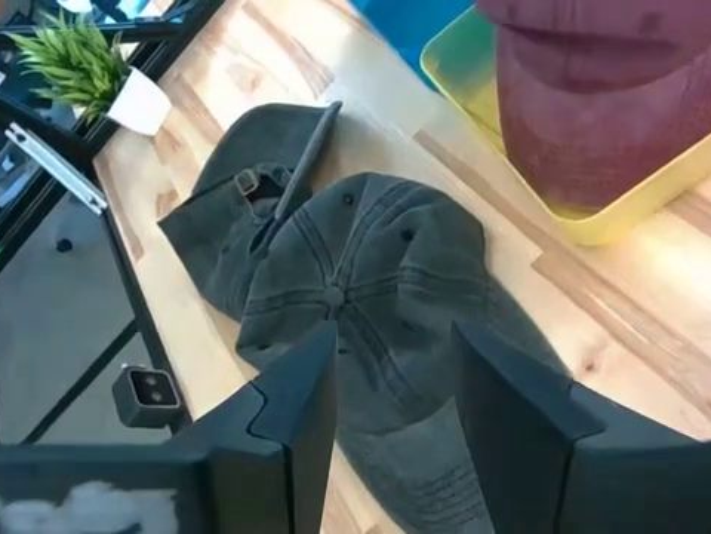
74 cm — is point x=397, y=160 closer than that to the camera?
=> Yes
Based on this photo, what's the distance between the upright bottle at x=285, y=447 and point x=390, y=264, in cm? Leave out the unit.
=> Not found
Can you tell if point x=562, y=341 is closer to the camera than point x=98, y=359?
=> Yes
